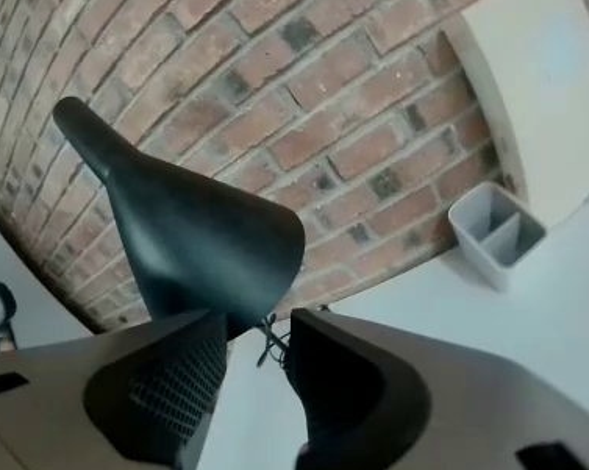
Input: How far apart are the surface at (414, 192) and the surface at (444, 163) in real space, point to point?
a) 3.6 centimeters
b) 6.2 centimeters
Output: b
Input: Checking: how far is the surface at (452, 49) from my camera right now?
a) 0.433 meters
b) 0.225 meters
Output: b
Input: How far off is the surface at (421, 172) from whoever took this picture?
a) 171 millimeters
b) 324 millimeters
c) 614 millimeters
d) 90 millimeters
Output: b
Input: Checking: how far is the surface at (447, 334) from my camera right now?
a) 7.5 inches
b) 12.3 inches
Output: b
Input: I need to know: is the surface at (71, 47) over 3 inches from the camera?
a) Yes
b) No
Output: a
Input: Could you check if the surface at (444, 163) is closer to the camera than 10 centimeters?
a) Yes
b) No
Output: b
